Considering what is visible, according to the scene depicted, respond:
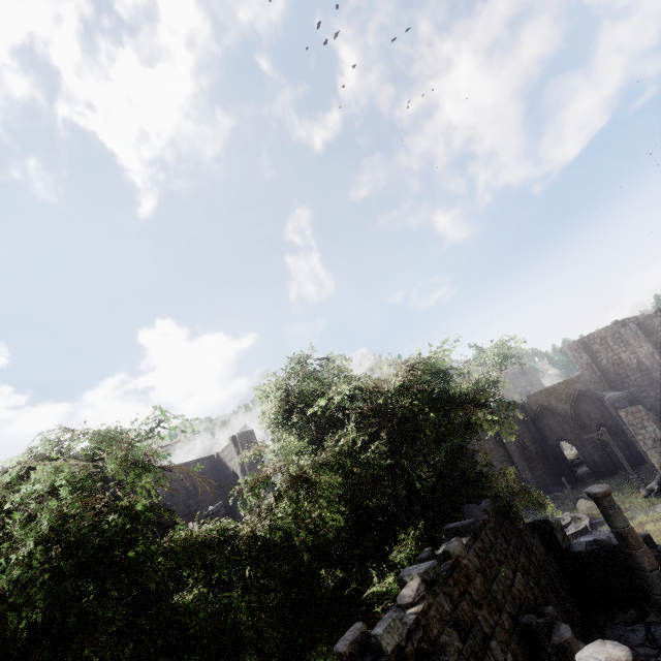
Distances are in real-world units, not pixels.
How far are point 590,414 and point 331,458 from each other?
39.4m

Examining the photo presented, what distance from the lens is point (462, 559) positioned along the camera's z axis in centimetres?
711

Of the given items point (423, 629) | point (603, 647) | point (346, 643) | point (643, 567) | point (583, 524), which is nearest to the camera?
point (603, 647)

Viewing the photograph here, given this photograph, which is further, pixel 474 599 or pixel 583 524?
pixel 583 524

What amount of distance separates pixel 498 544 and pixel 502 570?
60 centimetres

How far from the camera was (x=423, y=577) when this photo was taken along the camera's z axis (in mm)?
6152

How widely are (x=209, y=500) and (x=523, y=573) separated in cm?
2217

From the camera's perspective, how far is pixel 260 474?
7.77 meters

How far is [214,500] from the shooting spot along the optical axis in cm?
2478

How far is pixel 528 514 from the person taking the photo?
2961cm

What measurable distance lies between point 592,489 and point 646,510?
714 inches

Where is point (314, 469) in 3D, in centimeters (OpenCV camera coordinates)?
(-42, 361, 859)

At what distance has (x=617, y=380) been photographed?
3494 cm

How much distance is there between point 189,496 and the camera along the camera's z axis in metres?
24.0

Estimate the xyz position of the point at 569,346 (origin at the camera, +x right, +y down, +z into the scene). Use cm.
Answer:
(2695, 180, 3725)

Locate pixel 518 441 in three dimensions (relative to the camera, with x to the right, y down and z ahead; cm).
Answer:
(2082, 1226, 3650)

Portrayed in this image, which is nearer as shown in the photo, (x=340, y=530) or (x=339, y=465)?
(x=339, y=465)

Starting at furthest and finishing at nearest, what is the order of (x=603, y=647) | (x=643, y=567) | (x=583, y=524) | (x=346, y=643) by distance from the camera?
(x=583, y=524) → (x=643, y=567) → (x=346, y=643) → (x=603, y=647)

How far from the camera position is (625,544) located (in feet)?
28.3

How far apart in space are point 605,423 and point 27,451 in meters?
45.9

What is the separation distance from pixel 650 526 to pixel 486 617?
19175mm

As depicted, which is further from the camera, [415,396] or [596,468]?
[596,468]

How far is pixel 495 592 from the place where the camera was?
7.32m
